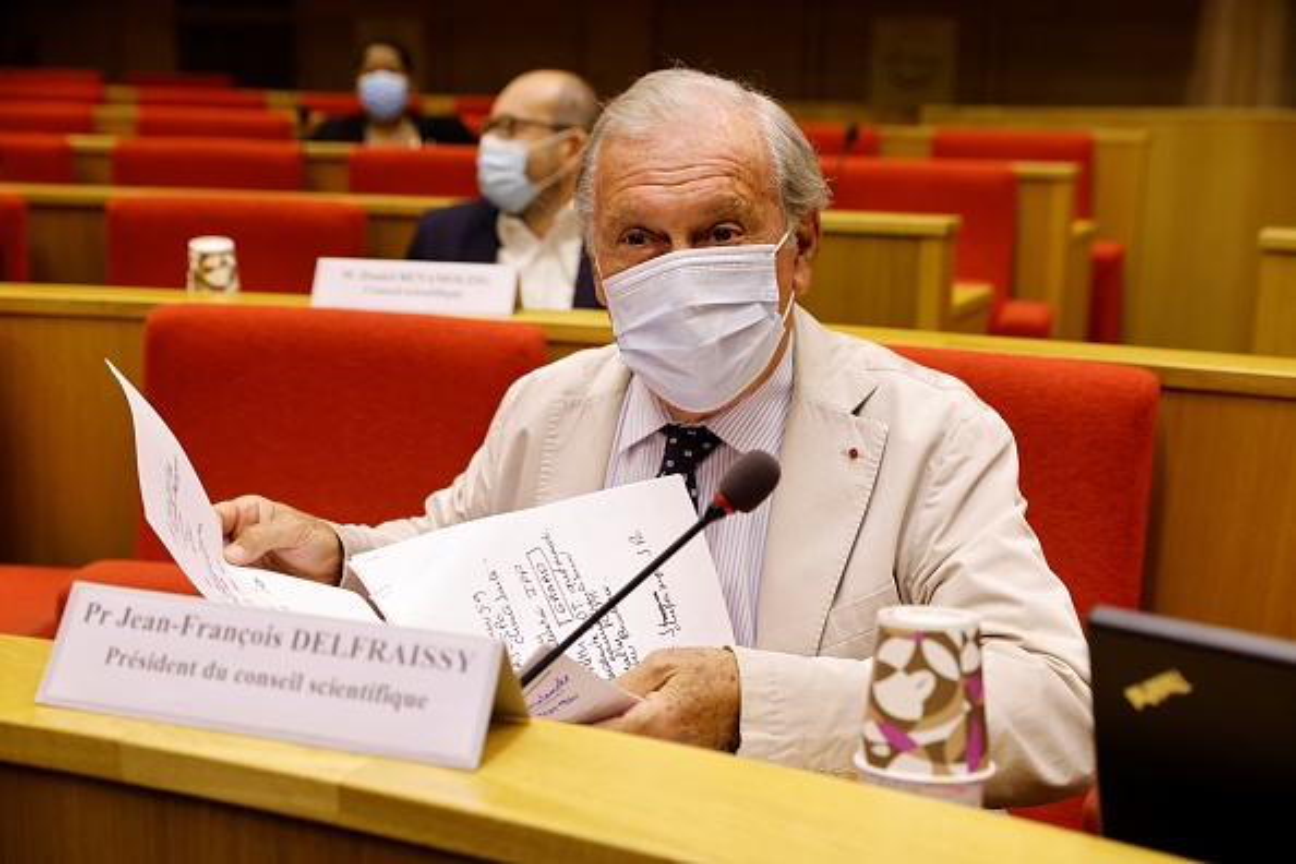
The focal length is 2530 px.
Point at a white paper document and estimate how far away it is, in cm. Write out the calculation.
Location: (481, 577)
Endpoints: (145, 511), (729, 625)
Span in pixels = sqrt((729 - 145)^2 + (625 - 511)^2) = 595 px
Physical span ≈ 40.5 cm
Depth = focal length * physical span / span in pixels = 2530 * 40.5 / 595 = 172.2 cm
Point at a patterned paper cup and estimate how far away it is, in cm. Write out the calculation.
Location: (926, 701)
Endpoints: (926, 784), (928, 607)
Span in pixels = sqrt((928 - 926)^2 + (784 - 607)^2) = 177 px
Physical span ≈ 8.8 cm
Depth = focal length * physical span / span in pixels = 2530 * 8.8 / 177 = 125.8 cm
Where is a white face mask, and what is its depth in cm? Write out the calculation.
Location: (699, 321)
Endpoints: (622, 354), (777, 289)
Span in pixels = sqrt((777 - 622)^2 + (354 - 289)^2) = 168 px
Physical span ≈ 12.0 cm
Depth = focal length * physical span / span in pixels = 2530 * 12.0 / 168 = 180.7 cm
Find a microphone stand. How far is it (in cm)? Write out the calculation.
Location: (620, 594)
Endpoints: (522, 684), (718, 507)
Span in pixels = sqrt((718 - 522)^2 + (684 - 507)^2) = 264 px
Physical span ≈ 15.3 cm
Depth = focal length * physical span / span in pixels = 2530 * 15.3 / 264 = 146.6 cm
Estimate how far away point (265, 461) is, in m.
2.279
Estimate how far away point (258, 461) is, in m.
2.281
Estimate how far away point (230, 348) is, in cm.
226.1
